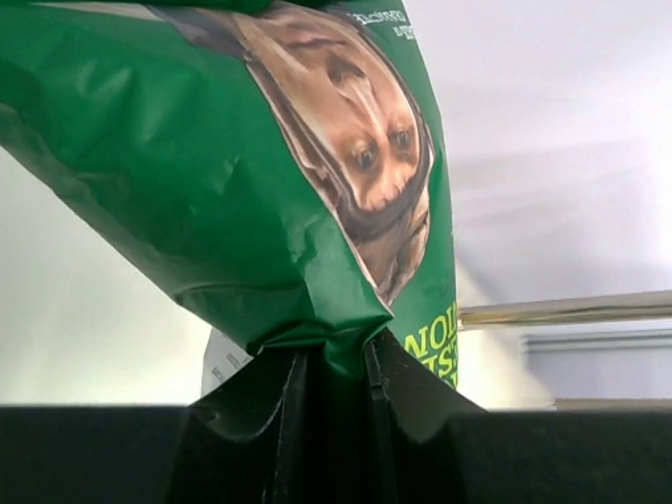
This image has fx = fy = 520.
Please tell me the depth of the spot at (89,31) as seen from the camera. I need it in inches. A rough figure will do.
4 inches

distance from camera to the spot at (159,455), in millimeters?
36 millimeters

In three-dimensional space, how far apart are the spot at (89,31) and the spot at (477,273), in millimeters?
778 millimeters

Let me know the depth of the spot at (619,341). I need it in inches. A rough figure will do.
40 inches

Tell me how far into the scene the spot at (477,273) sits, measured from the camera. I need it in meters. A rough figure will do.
0.82 meters

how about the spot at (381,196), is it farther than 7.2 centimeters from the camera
Yes

